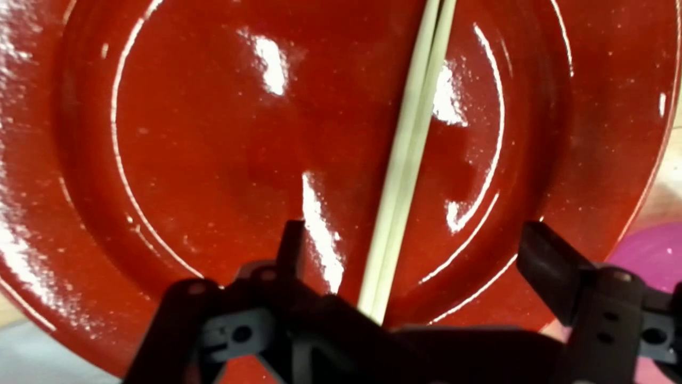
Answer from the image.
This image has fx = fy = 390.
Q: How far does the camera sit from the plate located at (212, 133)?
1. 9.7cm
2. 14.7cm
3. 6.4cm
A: 2.
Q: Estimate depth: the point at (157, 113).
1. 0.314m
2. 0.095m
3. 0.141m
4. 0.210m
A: 3.
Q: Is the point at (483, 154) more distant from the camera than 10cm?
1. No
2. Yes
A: 2.
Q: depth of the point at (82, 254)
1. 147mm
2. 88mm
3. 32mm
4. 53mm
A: 1.
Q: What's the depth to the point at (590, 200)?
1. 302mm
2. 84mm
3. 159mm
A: 3.
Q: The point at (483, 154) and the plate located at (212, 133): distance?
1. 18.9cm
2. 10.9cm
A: 2.
